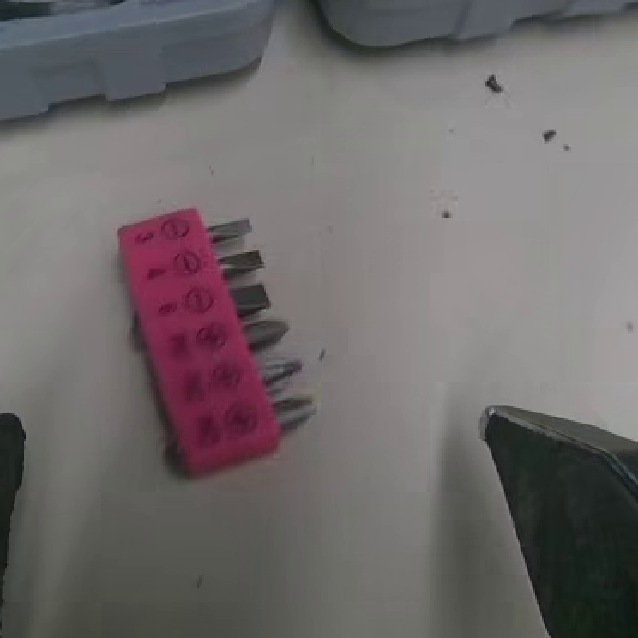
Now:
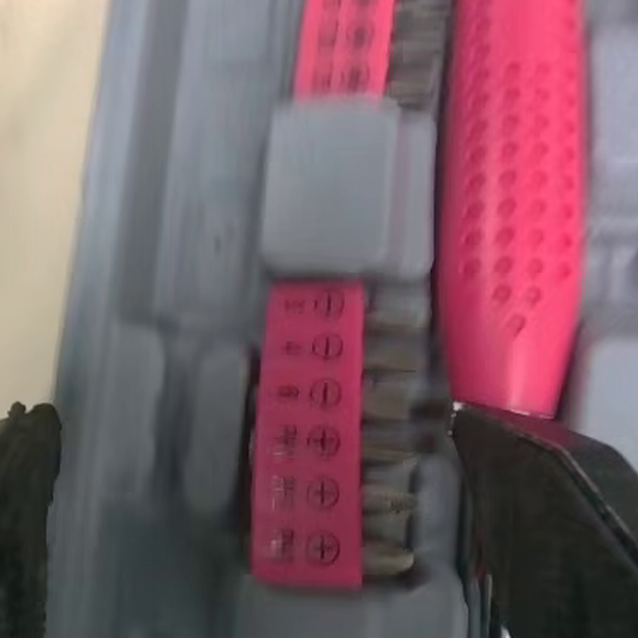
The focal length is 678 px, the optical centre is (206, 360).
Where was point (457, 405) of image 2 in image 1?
on the gripper
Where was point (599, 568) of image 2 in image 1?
on the gripper
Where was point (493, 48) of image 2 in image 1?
out of view
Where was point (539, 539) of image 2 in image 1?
on the gripper
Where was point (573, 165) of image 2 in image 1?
out of view
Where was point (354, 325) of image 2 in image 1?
moved
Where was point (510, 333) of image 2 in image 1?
out of view
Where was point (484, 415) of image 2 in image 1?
on the gripper
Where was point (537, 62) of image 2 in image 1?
out of view
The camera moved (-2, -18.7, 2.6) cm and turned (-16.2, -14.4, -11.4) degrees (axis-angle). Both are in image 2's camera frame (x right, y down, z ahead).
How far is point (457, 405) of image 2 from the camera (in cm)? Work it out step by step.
Match in image 1: it moves with the camera, so can't triangulate
Depth by eye ~ 10.5 cm
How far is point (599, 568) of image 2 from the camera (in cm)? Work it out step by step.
Match in image 1: it moves with the camera, so can't triangulate
Depth by eye ~ 6.4 cm
